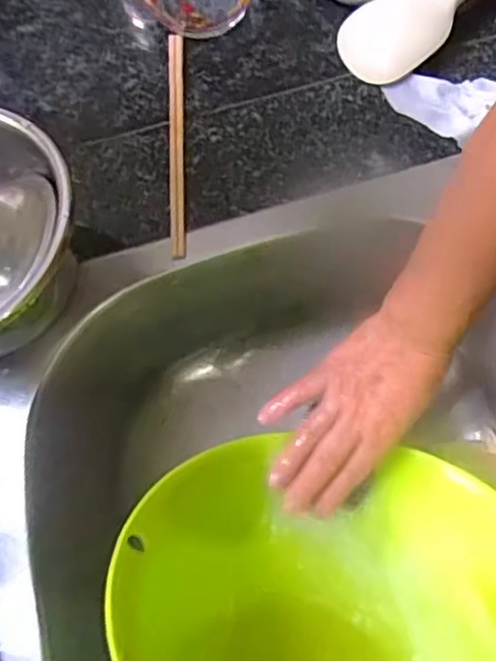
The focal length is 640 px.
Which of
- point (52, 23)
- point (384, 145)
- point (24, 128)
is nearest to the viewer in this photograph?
point (24, 128)

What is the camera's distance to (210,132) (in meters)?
0.51

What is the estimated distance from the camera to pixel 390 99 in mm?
498

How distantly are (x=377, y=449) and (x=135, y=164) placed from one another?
285 millimetres

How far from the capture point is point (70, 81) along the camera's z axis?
0.55 metres

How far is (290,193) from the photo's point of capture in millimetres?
487

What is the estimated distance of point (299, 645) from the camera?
1.502 feet

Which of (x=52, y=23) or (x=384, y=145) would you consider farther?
(x=52, y=23)

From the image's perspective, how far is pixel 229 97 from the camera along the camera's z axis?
52.3 centimetres

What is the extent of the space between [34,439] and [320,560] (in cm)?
22.2

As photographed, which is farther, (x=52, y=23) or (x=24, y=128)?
(x=52, y=23)

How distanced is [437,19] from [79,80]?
304mm

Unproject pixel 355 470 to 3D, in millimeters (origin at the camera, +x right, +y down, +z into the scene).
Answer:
(82, 101, 472)

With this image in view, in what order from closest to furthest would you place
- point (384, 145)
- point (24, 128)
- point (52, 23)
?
point (24, 128) → point (384, 145) → point (52, 23)

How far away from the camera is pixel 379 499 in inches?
19.40

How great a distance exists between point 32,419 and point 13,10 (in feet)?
1.22

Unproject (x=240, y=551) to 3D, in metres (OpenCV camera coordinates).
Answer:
(0.000, 0.161, 0.496)

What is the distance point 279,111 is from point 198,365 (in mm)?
240

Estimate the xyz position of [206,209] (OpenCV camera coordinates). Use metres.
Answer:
(-0.027, -0.092, 0.488)

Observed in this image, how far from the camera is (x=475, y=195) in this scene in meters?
0.34

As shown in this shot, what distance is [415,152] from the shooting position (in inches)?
18.94

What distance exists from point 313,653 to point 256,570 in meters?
0.07
